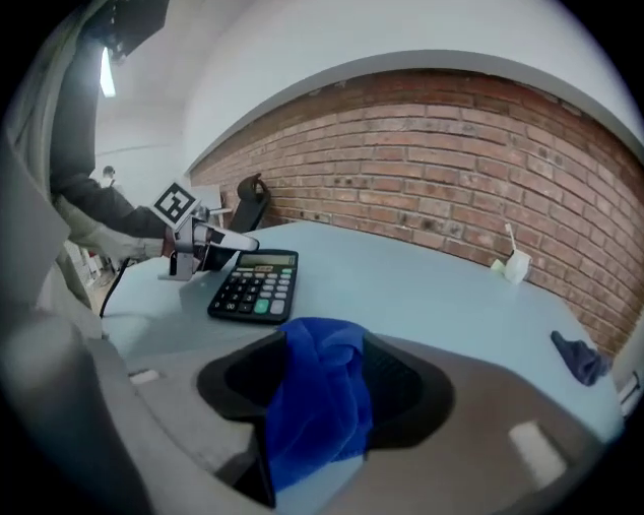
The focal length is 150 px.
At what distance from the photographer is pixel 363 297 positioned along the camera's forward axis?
266 millimetres

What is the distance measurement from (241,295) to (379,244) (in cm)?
45.9

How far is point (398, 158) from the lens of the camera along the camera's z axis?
0.476 meters

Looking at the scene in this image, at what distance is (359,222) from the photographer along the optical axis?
65.3 cm

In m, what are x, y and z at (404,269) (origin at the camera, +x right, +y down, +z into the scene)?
(0.208, 0.031, 0.360)

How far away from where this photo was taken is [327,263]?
38.0 centimetres

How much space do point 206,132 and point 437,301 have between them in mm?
2088

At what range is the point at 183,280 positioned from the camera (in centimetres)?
20.6

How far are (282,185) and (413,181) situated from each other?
0.704 m

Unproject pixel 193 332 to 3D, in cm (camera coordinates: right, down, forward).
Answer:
(-18.0, 10.5, 16.6)

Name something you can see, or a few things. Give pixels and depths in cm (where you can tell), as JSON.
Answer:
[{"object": "cloth", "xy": [321, 394]}, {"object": "calculator", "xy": [254, 285], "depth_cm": 23.2}]

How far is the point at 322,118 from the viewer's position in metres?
0.585

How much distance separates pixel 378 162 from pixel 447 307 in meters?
0.546

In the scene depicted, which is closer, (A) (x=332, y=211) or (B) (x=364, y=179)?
(B) (x=364, y=179)

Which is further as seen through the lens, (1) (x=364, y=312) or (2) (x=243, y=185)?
(2) (x=243, y=185)

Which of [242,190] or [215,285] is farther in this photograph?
[242,190]

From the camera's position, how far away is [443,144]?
0.369 meters

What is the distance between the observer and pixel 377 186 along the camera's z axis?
21.95 inches
